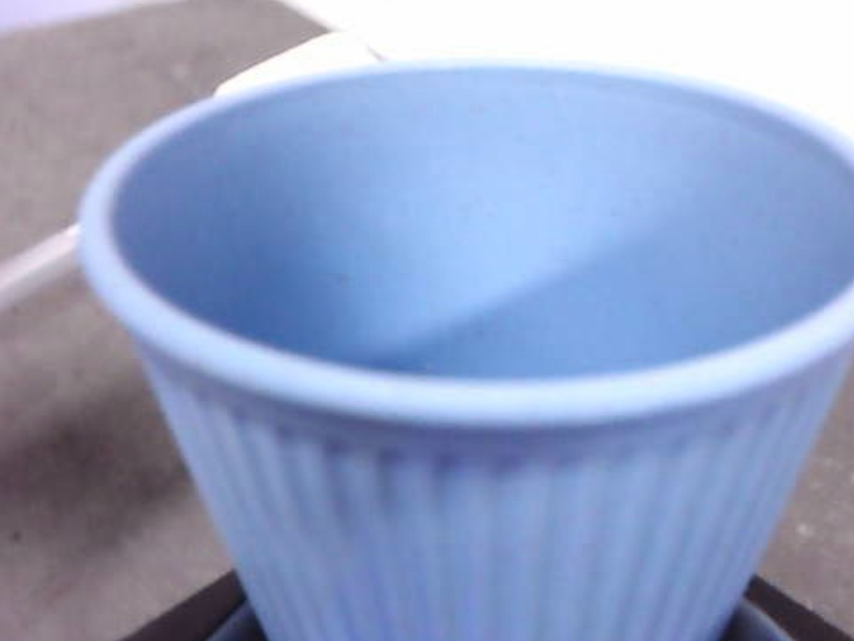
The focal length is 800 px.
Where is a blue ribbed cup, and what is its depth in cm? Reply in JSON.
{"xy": [496, 334], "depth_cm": 12.4}
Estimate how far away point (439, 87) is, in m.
0.106
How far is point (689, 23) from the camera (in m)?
0.681
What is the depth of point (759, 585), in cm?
11.5
